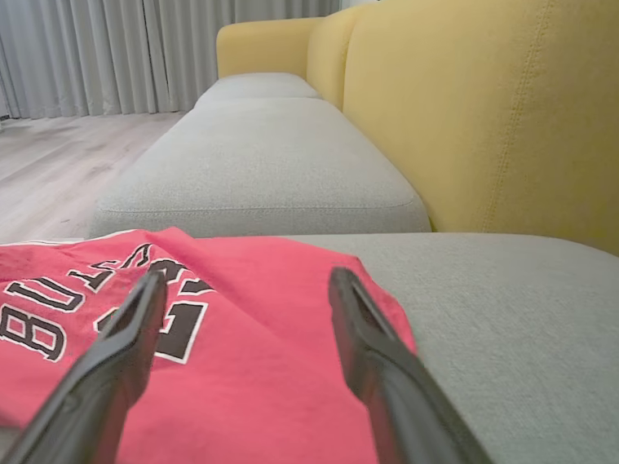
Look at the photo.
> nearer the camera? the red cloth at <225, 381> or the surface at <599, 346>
Should be the red cloth at <225, 381>.
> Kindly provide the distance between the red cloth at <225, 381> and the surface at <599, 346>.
Somewhere around 24.4 cm.
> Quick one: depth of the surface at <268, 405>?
It's 20.1 cm away.
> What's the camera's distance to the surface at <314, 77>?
I'd estimate 208.1 cm.
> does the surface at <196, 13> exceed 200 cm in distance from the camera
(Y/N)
Y.
